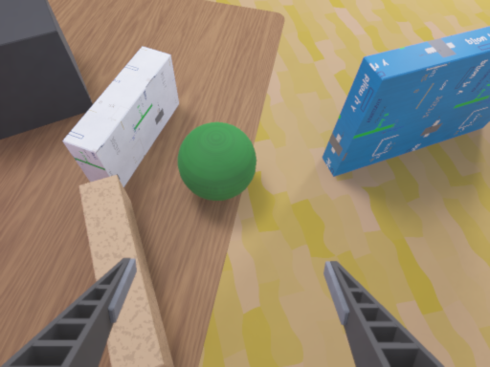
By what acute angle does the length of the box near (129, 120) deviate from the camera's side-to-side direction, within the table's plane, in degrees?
69 degrees.

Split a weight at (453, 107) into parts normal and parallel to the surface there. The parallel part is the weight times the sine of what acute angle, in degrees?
90 degrees.

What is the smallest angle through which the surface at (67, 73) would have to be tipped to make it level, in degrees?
90 degrees.

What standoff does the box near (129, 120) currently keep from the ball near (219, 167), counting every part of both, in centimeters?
4.4 centimetres.

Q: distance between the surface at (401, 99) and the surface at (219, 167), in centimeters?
14.4 centimetres.

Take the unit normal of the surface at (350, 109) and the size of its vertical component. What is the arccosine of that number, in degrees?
90 degrees.

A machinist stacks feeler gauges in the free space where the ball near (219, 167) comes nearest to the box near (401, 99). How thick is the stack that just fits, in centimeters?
7.2 centimetres.

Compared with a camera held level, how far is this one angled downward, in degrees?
59 degrees.

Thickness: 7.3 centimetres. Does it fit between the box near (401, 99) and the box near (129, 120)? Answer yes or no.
Yes.

